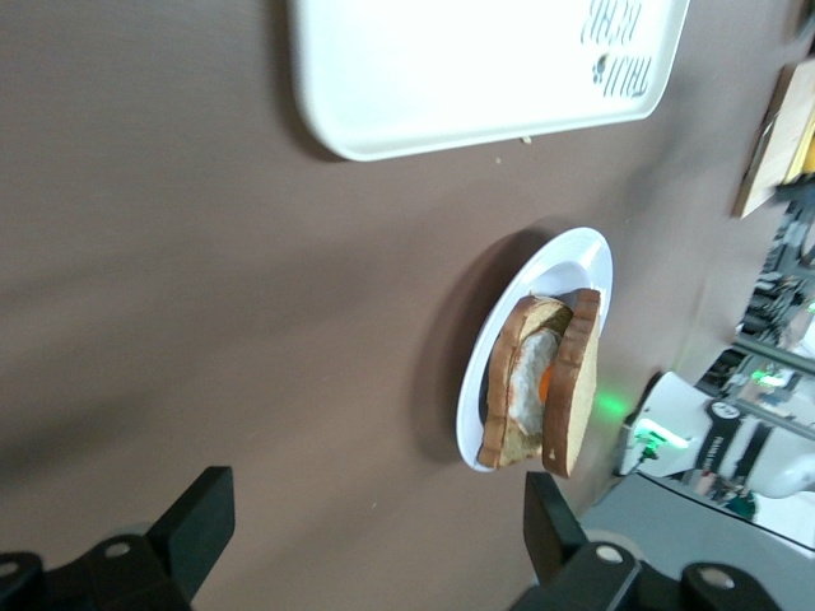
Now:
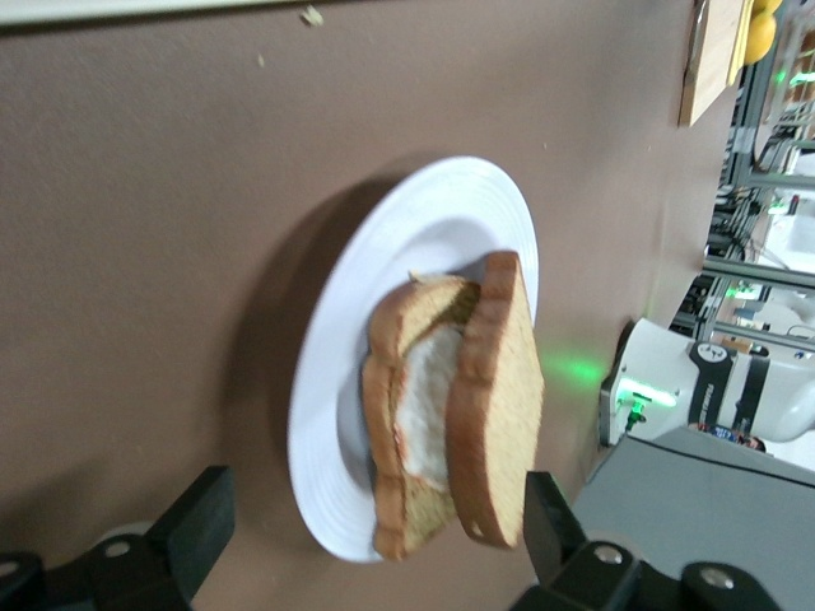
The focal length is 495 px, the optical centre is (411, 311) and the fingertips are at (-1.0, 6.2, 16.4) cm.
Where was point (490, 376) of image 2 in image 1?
[580, 362]
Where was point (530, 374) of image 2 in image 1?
[592, 376]
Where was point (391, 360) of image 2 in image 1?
[514, 342]
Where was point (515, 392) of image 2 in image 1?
[586, 380]
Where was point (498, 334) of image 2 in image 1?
[586, 339]
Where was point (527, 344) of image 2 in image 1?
[594, 355]
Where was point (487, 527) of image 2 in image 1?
[559, 455]
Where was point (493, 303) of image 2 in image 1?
[582, 321]
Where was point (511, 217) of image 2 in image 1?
[601, 269]
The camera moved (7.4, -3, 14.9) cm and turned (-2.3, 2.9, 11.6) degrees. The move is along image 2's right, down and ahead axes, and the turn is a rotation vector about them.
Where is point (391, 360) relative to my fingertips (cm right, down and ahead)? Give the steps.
Same point in image 1: (514, 342)
Lens distortion: small
Without the rotation = (514, 342) rotated by (2.3, -2.9, -11.6) degrees = (490, 303)
Disparity in x = 490 - 391 = 99 px
Pixels from centre = 490 - 411 = 79 px
Depth = (focal length * move right - pixels from centre * move ahead) / disparity = (495 * 7.4 - 79 * 14.9) / 99 = (3663 - 1177.1) / 99 = 2485.9 / 99 = 25.1 cm
Right of the camera = (x - centre x) * depth / focal length = (391 - 411) * 25.1 / 495 = -1.0 cm
Down from the camera = (y - centre y) * depth / focal length = (360 - 311) * 25.1 / 495 = 2.5 cm
Offset = (right, down, depth) - fingertips = (-1.0, 2.5, 25.1) - (-1.0, 6.2, 16.4) = (0.0, -3.7, 8.7) cm
Between the fingers? no
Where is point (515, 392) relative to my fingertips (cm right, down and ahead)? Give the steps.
Same point in image 1: (586, 380)
Lens distortion: small
Without the rotation = (586, 380) rotated by (2.3, -2.9, -11.6) degrees = (566, 326)
Disparity in y = 326 - 392 = -66 px
Pixels from centre = 326 - 311 = 15 px
Depth = (focal length * move down - pixels from centre * move ahead) / disparity = (495 * (-3) - 15 * 14.9) / (-66) = (-1485 - 223.5) / (-66) = -1708.5 / (-66) = 25.9 cm
Right of the camera = (x - centre x) * depth / focal length = (515 - 411) * 25.9 / 495 = 5.4 cm
Down from the camera = (y - centre y) * depth / focal length = (392 - 311) * 25.9 / 495 = 4.2 cm
Offset = (right, down, depth) - fingertips = (5.4, 4.2, 25.9) - (-1.0, 6.2, 16.4) = (6.4, -2.0, 9.5) cm
Between the fingers? no
